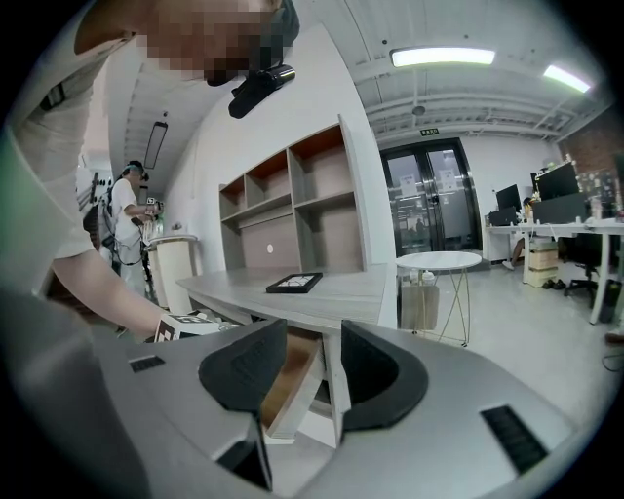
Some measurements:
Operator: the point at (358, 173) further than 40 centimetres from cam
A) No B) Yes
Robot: B) Yes
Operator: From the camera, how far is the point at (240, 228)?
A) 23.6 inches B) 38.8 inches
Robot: B) 38.8 inches
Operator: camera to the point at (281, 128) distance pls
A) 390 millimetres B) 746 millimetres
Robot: B) 746 millimetres
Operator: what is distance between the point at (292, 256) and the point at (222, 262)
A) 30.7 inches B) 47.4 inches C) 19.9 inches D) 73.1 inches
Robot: A) 30.7 inches
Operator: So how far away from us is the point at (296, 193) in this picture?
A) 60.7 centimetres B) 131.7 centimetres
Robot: A) 60.7 centimetres
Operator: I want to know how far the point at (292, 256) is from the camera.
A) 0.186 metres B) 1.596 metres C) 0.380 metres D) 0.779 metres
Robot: D) 0.779 metres
